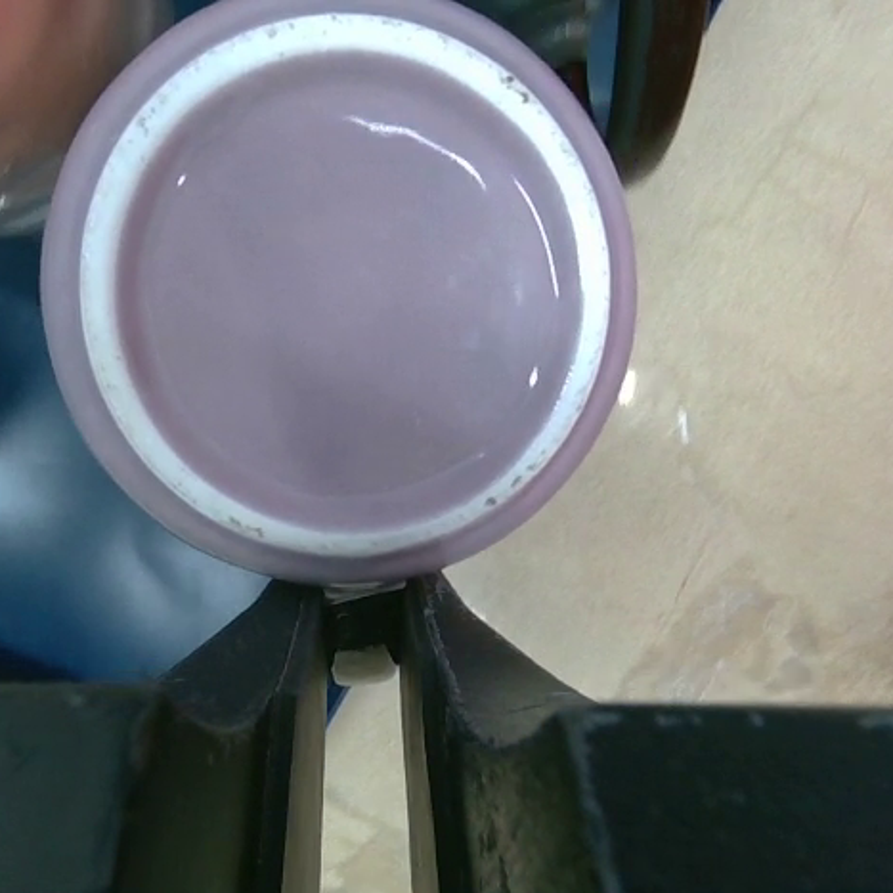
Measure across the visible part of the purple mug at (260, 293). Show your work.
Physical size ~ 7.7 cm
Edges: (43, 293), (633, 293)
Size in pixels = 633 - 43 = 590 px
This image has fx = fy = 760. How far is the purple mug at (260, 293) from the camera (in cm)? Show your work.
Distance from the camera = focal length * physical size / size in pixels = 760 * 7.7 / 590 = 9.9 cm
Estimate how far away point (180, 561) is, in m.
0.198
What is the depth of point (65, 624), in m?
0.199
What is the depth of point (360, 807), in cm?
22.5
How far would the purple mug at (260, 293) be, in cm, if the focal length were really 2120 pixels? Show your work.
Distance from the camera = focal length * physical size / size in pixels = 2120 * 7.7 / 590 = 27.7 cm
